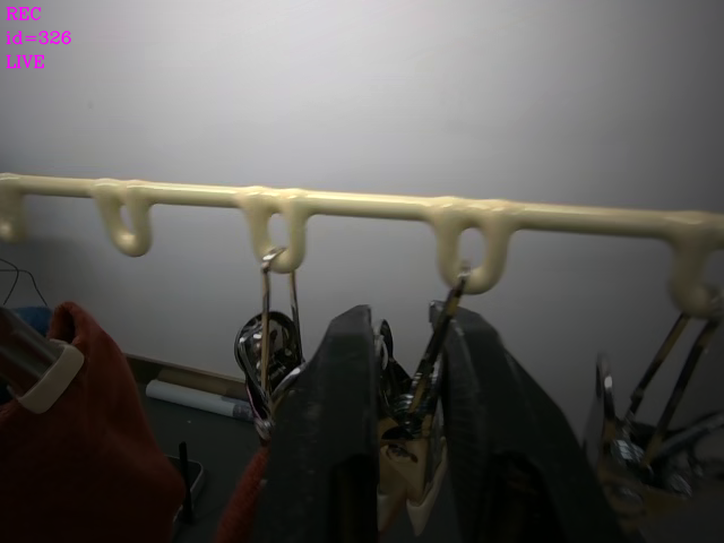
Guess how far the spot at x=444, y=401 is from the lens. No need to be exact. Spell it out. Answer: Ninety-six millimetres
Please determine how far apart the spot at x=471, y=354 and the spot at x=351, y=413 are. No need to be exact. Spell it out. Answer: Twenty-five millimetres
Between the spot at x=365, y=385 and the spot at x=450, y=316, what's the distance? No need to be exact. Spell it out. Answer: Thirty-three millimetres
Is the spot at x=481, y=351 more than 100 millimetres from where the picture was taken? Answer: No
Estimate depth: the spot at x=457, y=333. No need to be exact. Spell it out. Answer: Eighty-four millimetres
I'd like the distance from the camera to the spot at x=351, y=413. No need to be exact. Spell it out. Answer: Sixty-four millimetres
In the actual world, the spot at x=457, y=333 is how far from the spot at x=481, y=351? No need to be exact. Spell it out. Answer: Seven millimetres
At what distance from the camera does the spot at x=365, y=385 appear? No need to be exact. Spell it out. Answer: Sixty-nine millimetres
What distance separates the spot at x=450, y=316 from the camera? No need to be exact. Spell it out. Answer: Ninety-five millimetres
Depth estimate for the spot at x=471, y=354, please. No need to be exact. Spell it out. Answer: Seventy-seven millimetres
